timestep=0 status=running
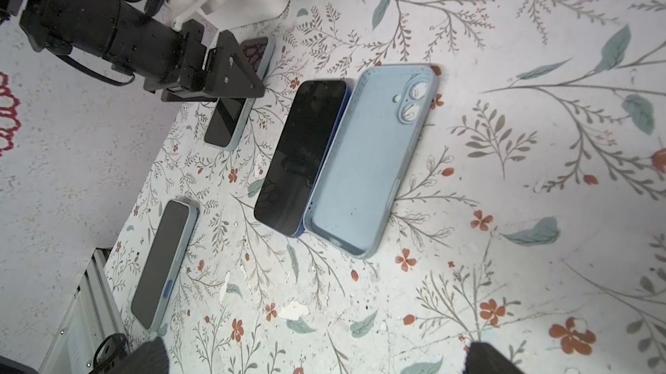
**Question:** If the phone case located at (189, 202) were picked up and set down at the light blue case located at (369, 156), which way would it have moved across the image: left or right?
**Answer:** Right.

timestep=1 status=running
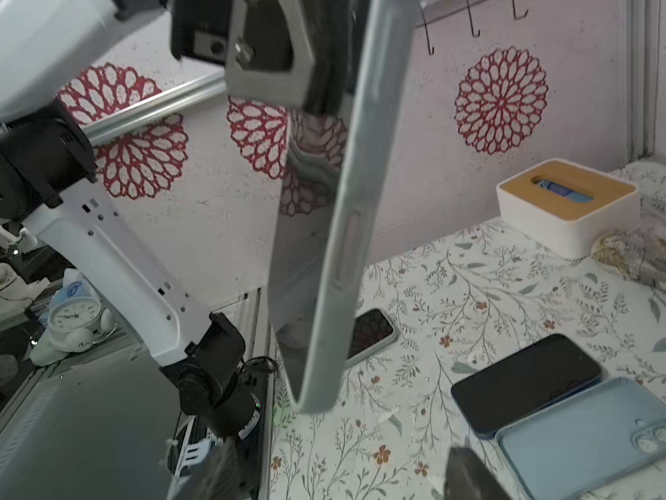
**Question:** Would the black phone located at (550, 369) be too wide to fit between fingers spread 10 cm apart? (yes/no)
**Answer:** No.

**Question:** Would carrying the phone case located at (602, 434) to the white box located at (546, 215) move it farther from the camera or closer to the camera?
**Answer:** Farther.

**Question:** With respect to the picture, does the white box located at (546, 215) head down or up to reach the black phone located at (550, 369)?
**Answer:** Down.

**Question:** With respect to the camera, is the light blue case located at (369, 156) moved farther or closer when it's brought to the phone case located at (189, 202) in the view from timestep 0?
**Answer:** Farther.

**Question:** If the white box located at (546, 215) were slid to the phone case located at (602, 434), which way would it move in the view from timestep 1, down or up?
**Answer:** Down.

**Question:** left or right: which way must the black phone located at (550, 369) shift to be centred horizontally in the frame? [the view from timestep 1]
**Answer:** Left.

